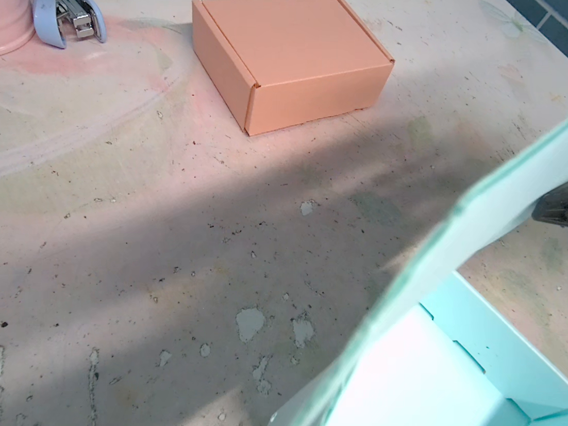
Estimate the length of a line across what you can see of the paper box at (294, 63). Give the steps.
Real span ~ 17.1 cm
Opposite edges: (204, 68), (392, 59)
Apparent span = sqrt((392 - 204)**2 + (68 - 59)**2) = 188 px
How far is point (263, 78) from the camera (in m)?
0.262
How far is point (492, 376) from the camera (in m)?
0.240
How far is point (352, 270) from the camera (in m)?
0.260
